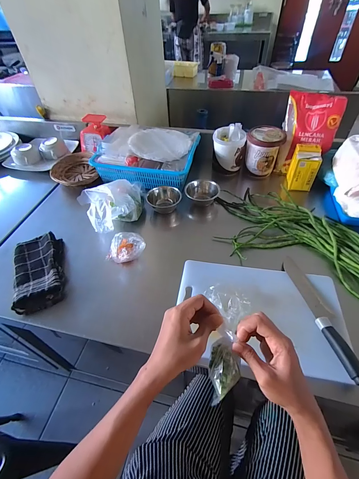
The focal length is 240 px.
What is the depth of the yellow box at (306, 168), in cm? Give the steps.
Edges: (312, 144), (296, 191)
Physical size: about 16.1 cm
Apparent size = sqrt((312 - 296)^2 + (191 - 144)^2) = 50 px
Distance = focal length * physical size / apparent size = 240 * 16.1 / 50 = 77.3 cm
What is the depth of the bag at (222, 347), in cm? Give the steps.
Edges: (215, 286), (219, 403)
Physical size: about 15.5 cm
Apparent size = sqrt((219 - 215)^2 + (403 - 286)^2) = 117 px
Distance = focal length * physical size / apparent size = 240 * 15.5 / 117 = 31.8 cm
